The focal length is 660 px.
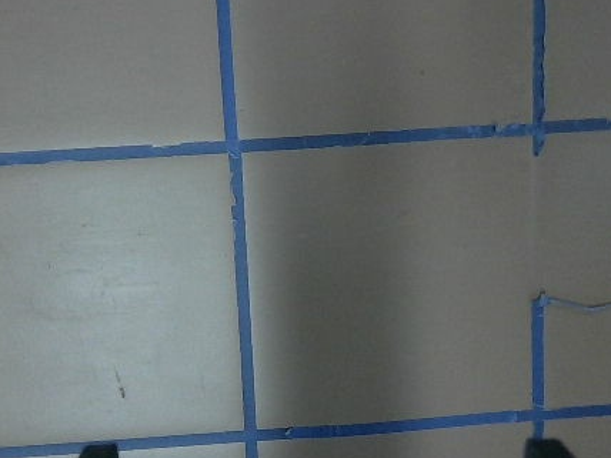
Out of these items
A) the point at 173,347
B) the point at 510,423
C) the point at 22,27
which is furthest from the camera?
the point at 510,423

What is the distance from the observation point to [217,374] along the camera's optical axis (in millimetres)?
541

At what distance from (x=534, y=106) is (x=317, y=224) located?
19.5 centimetres

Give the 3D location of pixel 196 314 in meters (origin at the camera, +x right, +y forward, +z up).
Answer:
(-0.088, 0.532, -0.069)

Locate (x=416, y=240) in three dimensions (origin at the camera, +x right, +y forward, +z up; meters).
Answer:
(0.089, 0.540, -0.009)

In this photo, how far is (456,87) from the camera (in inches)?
20.68

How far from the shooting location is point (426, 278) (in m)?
0.546

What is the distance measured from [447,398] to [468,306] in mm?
81

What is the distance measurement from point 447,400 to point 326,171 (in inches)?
8.55

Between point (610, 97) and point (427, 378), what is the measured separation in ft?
0.883

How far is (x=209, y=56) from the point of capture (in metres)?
0.503

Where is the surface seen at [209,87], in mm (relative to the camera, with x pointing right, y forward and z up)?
(-74, 507, 109)

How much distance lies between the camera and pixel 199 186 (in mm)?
517

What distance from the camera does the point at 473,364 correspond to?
0.561m

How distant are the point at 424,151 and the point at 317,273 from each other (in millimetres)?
129

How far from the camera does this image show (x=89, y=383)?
1.746ft

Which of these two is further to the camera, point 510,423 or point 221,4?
point 510,423

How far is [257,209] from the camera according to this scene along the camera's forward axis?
0.524 metres

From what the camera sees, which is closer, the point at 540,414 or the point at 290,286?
the point at 290,286

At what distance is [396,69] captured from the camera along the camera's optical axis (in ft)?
1.702

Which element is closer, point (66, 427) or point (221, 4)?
point (221, 4)

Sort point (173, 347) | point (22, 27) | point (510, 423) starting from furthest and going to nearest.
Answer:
1. point (510, 423)
2. point (173, 347)
3. point (22, 27)

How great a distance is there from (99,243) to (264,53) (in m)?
0.198
